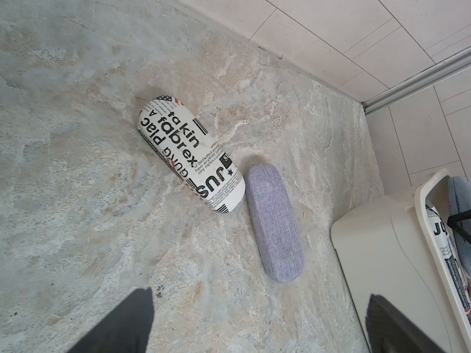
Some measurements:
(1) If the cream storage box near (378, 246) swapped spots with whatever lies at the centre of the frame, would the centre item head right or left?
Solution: right
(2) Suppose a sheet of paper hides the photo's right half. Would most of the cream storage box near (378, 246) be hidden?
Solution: yes
